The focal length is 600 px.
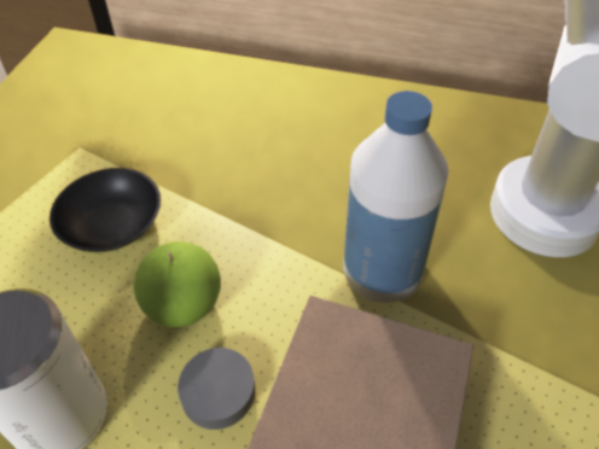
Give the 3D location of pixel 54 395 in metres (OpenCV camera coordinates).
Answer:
(-0.147, 0.102, 0.376)

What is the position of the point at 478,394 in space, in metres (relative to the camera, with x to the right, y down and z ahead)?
(0.135, 0.126, 0.460)

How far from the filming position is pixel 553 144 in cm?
47.5

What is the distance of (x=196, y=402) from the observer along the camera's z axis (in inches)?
17.38

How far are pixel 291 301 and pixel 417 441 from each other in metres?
0.160

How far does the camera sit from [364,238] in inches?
17.94

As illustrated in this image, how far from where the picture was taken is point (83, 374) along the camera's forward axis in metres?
0.403

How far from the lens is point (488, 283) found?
52.2cm

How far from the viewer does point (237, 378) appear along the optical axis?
452mm

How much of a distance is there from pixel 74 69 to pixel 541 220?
0.550 meters

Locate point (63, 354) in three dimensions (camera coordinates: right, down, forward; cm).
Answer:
(-14.0, 7.6, 36.9)

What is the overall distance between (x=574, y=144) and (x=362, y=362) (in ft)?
0.768

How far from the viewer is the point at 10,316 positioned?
0.366 meters

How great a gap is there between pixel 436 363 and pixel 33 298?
268 millimetres

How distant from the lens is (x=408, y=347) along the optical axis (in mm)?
437

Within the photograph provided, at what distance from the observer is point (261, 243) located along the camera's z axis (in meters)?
0.550
